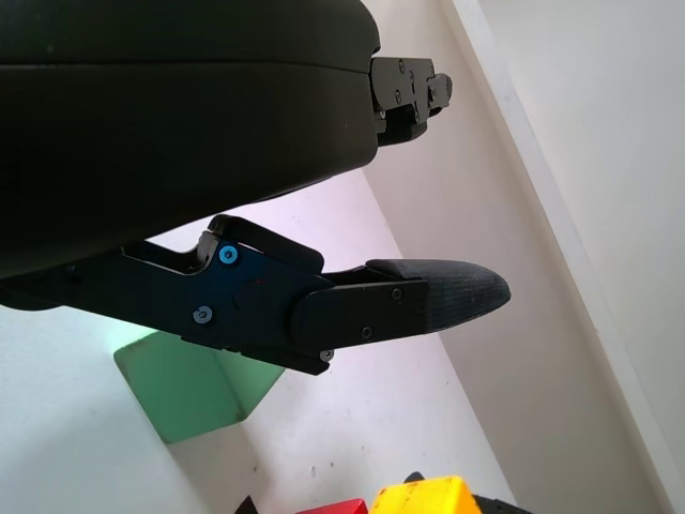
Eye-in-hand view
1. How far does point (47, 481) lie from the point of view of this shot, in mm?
127 mm
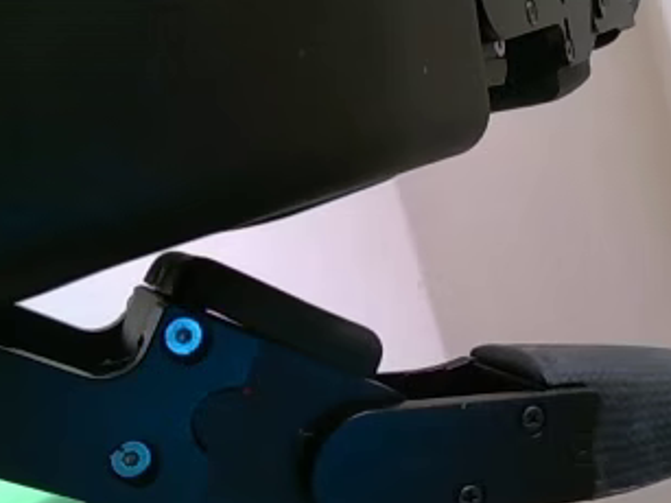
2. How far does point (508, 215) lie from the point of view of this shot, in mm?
524 mm
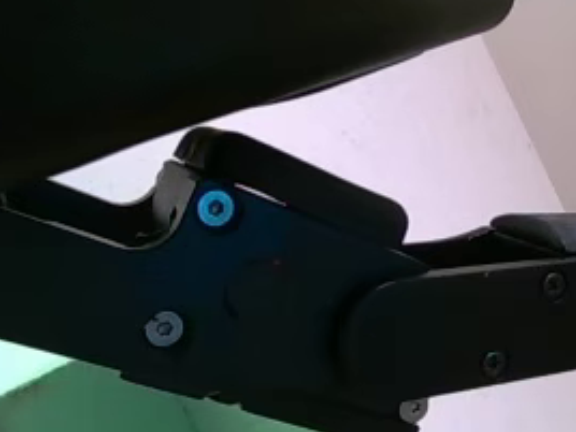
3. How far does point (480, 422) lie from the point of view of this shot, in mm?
345 mm
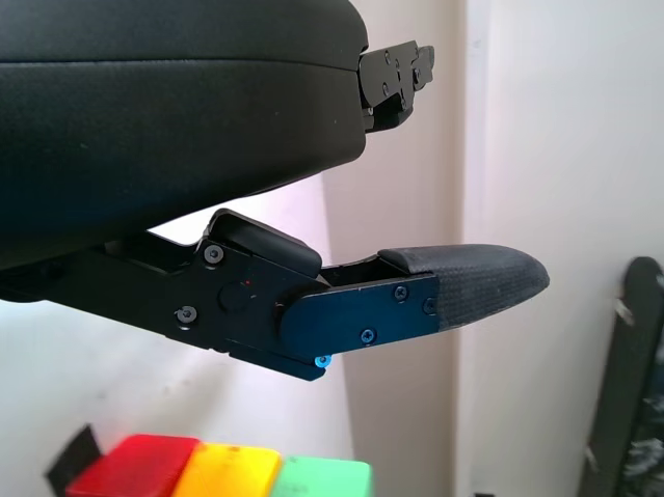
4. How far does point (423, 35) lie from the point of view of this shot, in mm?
441 mm
